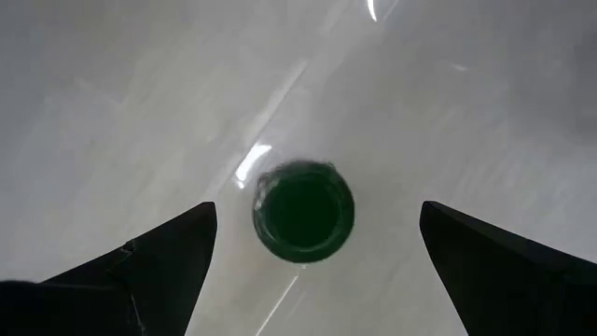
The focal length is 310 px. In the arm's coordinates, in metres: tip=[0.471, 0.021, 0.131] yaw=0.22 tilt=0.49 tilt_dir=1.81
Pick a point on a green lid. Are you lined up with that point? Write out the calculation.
Green lid: pixel (303, 204)
Spot straight below the gripper: (323, 217)
Offset right in the picture ≈ -0.008 m
Offset up in the picture ≈ 0.005 m
Picture right, in the arm's axes = (cos(yaw), sin(yaw)) = (cos(0.22), sin(0.22)) = (0.976, 0.218)
Picture up, in the arm's axes = (-sin(yaw), cos(yaw)) = (-0.218, 0.976)
Move = offset right × picture right + offset up × picture up = -0.008 × (0.976, 0.218) + 0.005 × (-0.218, 0.976) = (-0.009, 0.003) m
New position = tip + move = (0.471, 0.021) + (-0.009, 0.003) = (0.462, 0.024) m
Distance to move = √((-0.009)² + 0.003²) = 0.009 m
Lined up (within 0.02 m)? 0.009 < 0.02, so yes
